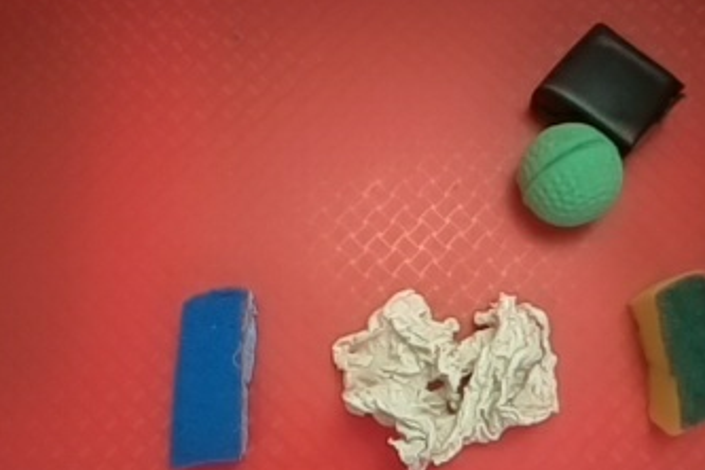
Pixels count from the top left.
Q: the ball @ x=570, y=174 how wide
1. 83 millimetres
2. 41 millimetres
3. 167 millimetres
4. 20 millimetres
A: 2
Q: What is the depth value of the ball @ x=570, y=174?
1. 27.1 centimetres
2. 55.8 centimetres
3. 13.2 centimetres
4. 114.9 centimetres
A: 1
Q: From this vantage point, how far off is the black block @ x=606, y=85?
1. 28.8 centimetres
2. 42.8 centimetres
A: 1
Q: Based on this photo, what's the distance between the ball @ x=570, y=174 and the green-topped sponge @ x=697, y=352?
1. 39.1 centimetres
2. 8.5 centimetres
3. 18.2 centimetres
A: 2
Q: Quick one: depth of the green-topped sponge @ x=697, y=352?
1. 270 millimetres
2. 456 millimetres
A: 1
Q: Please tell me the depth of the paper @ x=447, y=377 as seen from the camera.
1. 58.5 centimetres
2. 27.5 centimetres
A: 2
